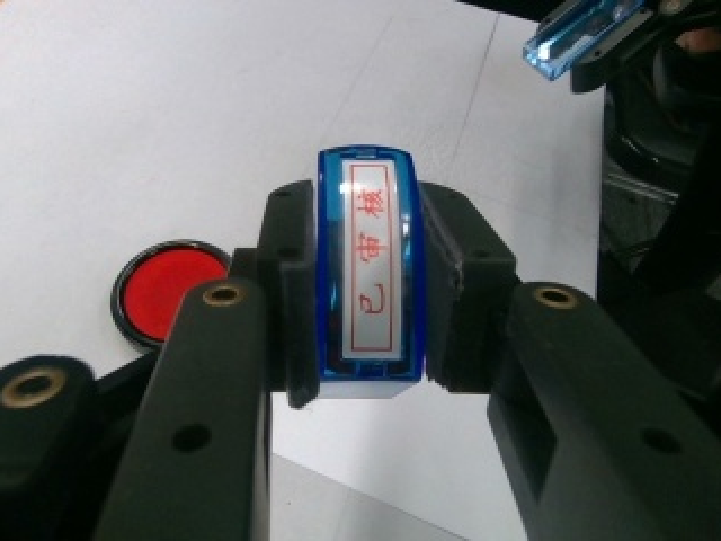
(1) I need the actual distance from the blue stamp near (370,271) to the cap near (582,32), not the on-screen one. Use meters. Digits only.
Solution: 0.207
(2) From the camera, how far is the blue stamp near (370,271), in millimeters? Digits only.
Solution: 102
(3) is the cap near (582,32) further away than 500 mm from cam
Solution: no
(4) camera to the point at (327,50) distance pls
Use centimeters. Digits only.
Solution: 40.8
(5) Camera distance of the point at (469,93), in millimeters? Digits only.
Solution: 403
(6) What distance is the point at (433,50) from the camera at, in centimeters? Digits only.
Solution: 42.9
